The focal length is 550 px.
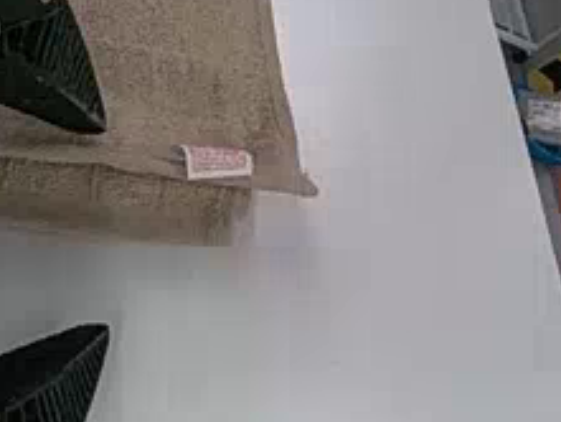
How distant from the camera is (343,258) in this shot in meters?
0.281

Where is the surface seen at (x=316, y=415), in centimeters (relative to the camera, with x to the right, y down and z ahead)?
(1.6, 9.1, 24.3)

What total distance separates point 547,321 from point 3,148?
32.7 cm

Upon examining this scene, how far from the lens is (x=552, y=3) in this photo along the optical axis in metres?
2.035

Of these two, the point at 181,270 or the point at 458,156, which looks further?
the point at 458,156

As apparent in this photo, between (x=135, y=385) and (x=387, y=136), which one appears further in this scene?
(x=387, y=136)

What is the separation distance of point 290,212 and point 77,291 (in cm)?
10.8

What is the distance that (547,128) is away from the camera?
189.8cm

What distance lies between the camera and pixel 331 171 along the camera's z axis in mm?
296

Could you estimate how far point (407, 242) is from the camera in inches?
12.16

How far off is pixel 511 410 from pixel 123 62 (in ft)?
0.913

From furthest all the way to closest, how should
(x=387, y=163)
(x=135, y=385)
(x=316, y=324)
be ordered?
(x=387, y=163)
(x=316, y=324)
(x=135, y=385)

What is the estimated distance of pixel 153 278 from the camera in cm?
22.5

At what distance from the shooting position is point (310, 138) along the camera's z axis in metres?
0.297

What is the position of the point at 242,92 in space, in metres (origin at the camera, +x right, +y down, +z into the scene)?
(-0.019, -0.059, 0.277)

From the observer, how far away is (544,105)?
1918mm

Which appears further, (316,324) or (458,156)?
(458,156)

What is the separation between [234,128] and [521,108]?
1.916 metres

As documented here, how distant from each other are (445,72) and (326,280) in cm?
19.6

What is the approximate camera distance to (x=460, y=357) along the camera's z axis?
30.2cm

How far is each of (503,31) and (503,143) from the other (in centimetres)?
184.2

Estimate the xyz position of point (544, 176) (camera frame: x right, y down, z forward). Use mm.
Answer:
(1009, -131, 2056)

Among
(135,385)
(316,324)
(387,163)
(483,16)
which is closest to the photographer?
(135,385)
